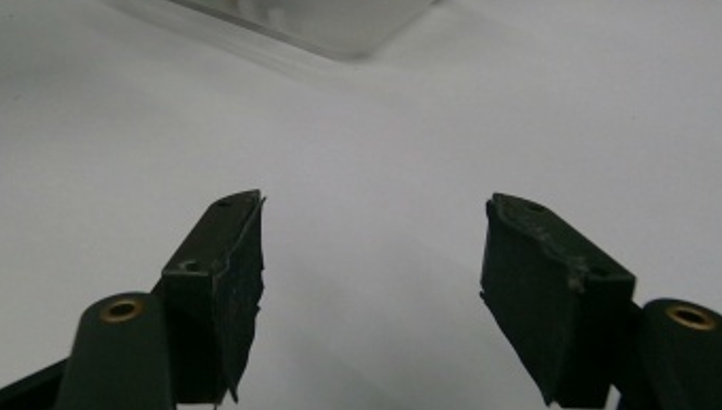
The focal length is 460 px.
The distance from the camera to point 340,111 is 0.232 metres.
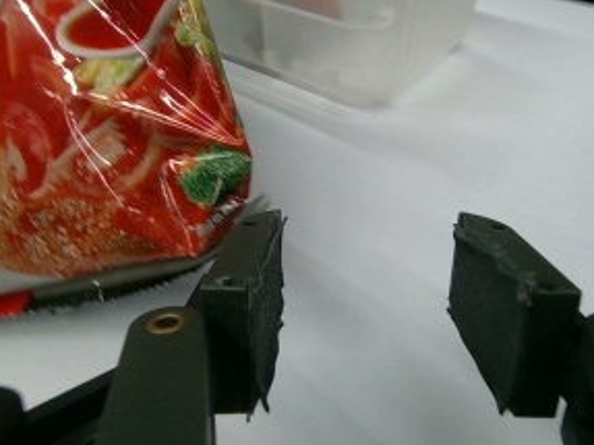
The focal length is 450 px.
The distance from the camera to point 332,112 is 0.266 metres.
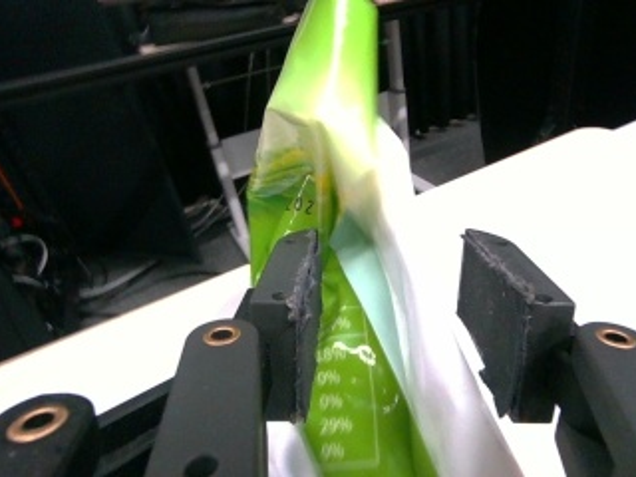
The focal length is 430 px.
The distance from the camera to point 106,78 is 0.845 metres.
